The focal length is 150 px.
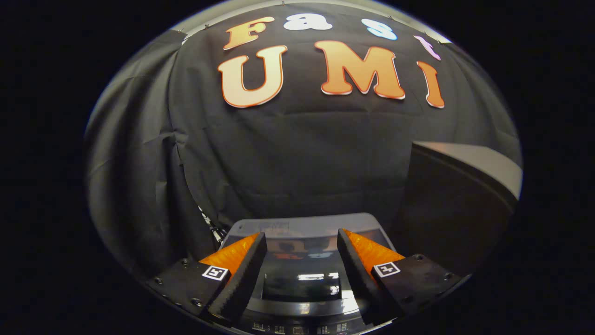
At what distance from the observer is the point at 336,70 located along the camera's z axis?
0.418m

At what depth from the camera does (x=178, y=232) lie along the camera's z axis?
0.487 metres

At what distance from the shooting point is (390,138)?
1.683 ft

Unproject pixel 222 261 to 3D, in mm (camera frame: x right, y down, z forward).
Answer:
(-57, 73, 81)

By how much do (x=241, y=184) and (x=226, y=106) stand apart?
40.3 centimetres

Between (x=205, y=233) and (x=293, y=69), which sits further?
(x=205, y=233)

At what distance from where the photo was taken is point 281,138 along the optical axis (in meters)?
0.551

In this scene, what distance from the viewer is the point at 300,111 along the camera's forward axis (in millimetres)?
503

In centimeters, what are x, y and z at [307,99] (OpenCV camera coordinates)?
(2.3, -29.9, 48.1)

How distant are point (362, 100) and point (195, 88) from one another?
724 millimetres

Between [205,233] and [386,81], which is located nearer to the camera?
[386,81]

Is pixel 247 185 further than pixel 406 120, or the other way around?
pixel 247 185

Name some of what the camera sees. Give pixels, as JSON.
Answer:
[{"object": "dark boxy panel", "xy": [455, 204]}, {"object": "washing machine", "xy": [302, 321]}]

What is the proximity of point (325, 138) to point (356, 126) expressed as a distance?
126 millimetres

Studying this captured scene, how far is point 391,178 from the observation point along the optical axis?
581 millimetres

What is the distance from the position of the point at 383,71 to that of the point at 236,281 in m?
0.719

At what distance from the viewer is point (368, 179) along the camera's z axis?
591 millimetres

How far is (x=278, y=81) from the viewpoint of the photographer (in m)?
0.456
